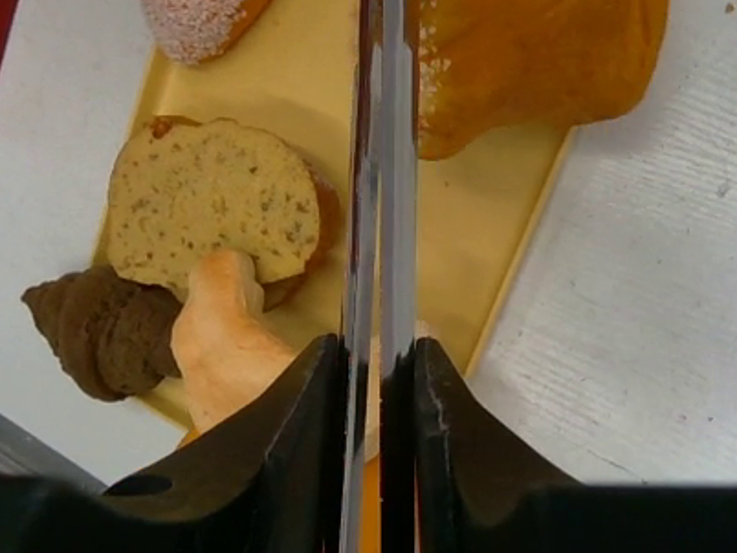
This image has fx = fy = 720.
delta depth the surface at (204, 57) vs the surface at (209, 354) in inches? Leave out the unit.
2.7
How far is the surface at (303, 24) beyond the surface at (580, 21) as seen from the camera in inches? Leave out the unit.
5.3
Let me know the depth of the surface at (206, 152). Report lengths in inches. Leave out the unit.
13.0
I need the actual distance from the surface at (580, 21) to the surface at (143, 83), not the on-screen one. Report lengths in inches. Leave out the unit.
9.8
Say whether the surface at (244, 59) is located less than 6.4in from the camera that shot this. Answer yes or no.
No
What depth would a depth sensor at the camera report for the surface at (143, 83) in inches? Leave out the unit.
15.2
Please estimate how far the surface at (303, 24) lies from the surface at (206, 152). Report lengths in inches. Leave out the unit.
3.3
